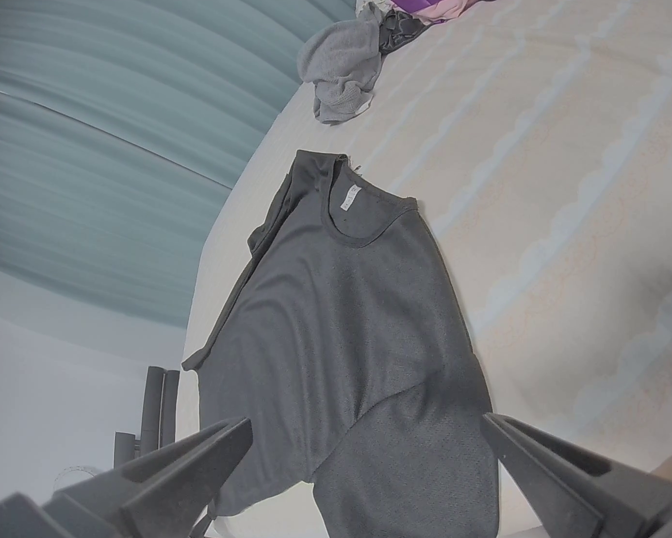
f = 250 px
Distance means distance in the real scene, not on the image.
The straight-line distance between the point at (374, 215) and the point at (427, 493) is 9 inches.
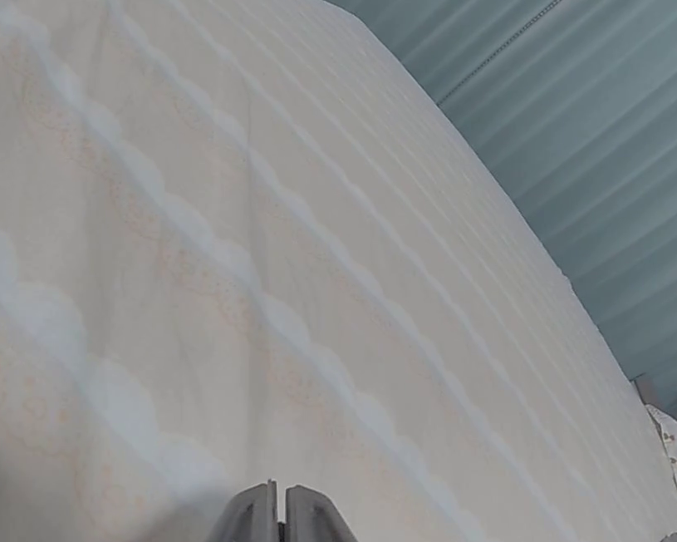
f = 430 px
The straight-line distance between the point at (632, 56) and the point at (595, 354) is 37 inches.
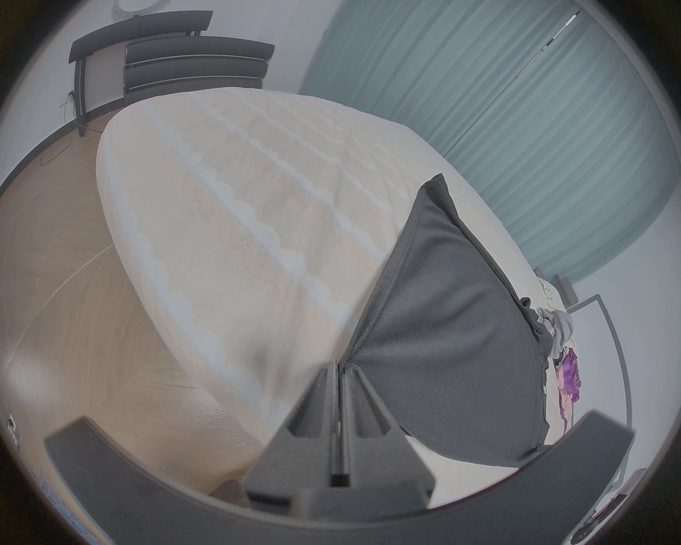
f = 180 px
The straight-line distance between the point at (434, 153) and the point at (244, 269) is 46 inches.
